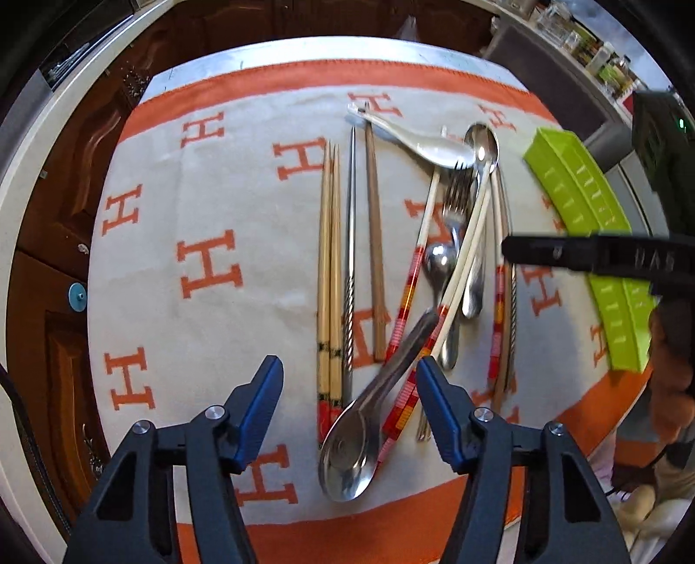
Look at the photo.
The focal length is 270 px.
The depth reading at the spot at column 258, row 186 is 18.8 centimetres.
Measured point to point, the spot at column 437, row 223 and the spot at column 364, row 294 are 8.5 centimetres apart.
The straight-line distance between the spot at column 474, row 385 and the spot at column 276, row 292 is 15.4 centimetres.
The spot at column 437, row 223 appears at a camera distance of 19.8 centimetres.
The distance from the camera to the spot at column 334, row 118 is 21.4 centimetres.
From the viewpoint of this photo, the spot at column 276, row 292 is 17.1 centimetres away.
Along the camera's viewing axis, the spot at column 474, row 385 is 17.0 centimetres out.
